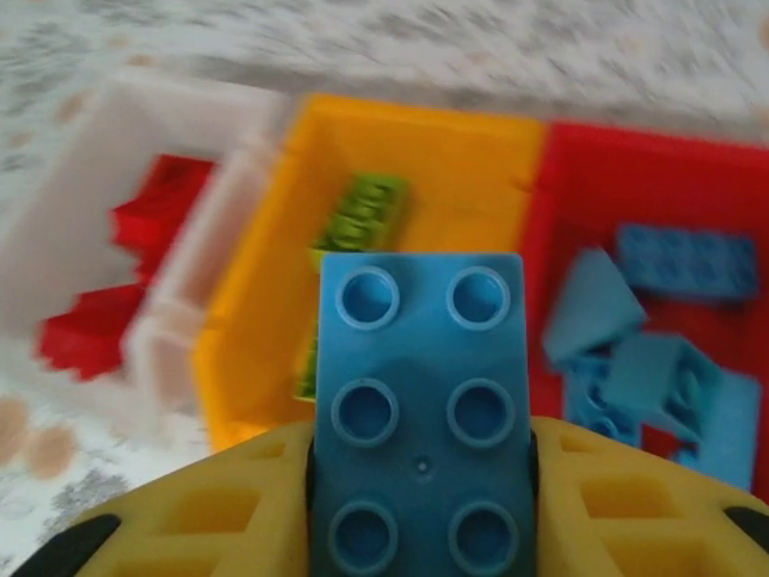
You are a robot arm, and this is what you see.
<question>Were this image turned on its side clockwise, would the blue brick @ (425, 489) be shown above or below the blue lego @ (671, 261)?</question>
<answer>above</answer>
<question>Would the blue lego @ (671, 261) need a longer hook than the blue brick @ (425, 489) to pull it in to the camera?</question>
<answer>yes</answer>
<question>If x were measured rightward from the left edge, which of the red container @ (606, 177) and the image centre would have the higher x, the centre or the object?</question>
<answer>the object</answer>
